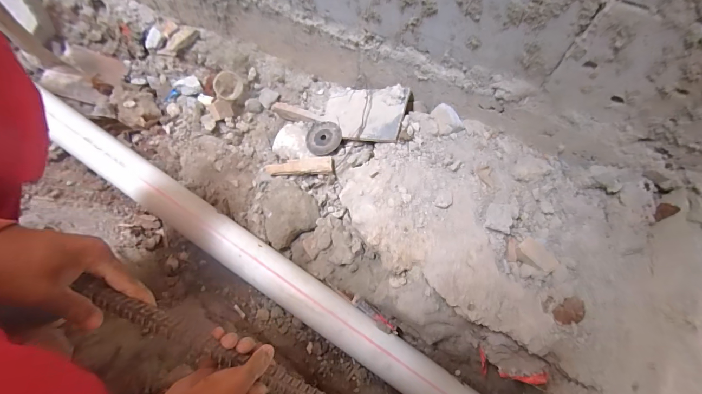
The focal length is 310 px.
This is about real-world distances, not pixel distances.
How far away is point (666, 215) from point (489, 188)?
288 millimetres

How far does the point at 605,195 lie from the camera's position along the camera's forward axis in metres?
0.586

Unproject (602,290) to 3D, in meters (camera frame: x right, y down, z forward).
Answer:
(0.440, 0.165, 0.542)

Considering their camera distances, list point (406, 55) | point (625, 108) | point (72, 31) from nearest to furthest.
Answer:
1. point (625, 108)
2. point (406, 55)
3. point (72, 31)

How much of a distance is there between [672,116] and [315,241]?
652 mm

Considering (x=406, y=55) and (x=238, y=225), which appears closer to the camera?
(x=406, y=55)

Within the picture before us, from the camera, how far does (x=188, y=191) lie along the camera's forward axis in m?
0.722

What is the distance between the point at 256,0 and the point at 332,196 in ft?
1.550

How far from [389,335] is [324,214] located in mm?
295

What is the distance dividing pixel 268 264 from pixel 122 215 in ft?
1.357

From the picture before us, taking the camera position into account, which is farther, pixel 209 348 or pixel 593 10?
pixel 593 10

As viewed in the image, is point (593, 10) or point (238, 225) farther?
point (238, 225)

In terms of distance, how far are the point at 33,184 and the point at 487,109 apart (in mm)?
1025

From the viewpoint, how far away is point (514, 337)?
503 millimetres

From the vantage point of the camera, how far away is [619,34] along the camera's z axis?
424 mm

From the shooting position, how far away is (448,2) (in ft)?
1.657

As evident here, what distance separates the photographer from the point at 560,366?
51.5 cm

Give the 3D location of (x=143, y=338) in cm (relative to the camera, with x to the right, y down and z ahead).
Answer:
(-36.9, 25.2, 55.1)

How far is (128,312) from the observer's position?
328 millimetres

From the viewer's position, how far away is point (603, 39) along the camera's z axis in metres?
0.438

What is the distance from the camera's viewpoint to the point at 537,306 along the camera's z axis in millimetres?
527

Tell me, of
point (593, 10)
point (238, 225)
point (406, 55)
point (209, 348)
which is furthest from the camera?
point (238, 225)

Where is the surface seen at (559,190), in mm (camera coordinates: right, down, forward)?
(404, -12, 599)
